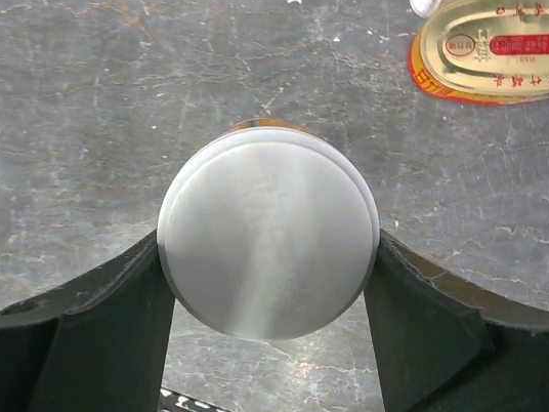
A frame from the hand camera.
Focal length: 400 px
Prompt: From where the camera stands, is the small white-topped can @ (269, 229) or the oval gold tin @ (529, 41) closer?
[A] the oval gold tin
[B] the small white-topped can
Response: B

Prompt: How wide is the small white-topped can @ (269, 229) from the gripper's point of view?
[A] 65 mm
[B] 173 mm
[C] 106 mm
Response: A

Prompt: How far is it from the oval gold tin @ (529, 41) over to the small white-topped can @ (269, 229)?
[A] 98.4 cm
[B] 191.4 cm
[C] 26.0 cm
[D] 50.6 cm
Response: C

